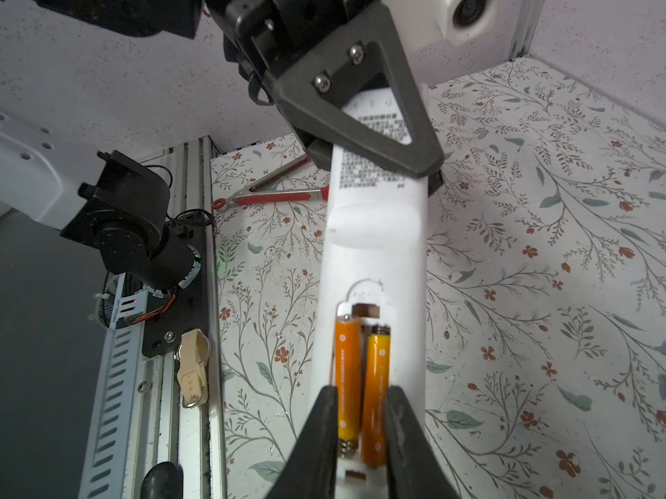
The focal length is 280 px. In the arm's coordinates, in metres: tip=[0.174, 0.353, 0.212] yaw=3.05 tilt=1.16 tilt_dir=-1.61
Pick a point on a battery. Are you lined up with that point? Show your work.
Battery: at (377, 373)
Going straight down, the gripper lands at: (360, 403)
Gap right in the image ≈ 0.007 m
Gap up in the image ≈ 0.009 m
Image right, in the arm's axes = (cos(yaw), sin(yaw)) = (cos(3.05), sin(3.05)) = (-0.996, 0.091)
Image up, in the arm's axes = (-sin(yaw), cos(yaw)) = (-0.091, -0.996)
Move = gap right × image right + gap up × image up = 0.007 × (-0.996, 0.091) + 0.009 × (-0.091, -0.996) = (-0.008, -0.008) m
Target = tip + move = (0.174, 0.353) + (-0.008, -0.008) = (0.166, 0.345) m
Length of the move = √((-0.008)² + (-0.008)²) = 0.011 m
Lined up (within 0.02 m)? 0.011 < 0.02, so yes
